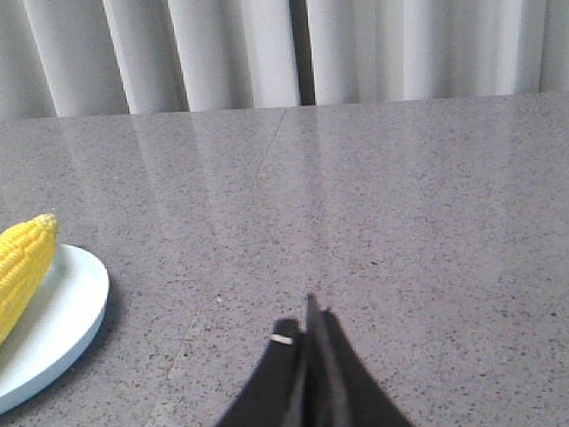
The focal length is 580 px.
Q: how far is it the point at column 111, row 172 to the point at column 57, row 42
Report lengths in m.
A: About 0.253 m.
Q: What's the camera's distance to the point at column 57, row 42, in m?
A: The depth is 0.779 m.
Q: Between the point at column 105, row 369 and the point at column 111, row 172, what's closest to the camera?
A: I'd say the point at column 105, row 369.
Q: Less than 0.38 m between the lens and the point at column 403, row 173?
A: No.
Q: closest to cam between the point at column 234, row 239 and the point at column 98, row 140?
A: The point at column 234, row 239 is nearer the lens.
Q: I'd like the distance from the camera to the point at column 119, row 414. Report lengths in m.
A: Estimated at 0.338 m.
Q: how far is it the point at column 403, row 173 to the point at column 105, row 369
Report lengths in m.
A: 0.326 m
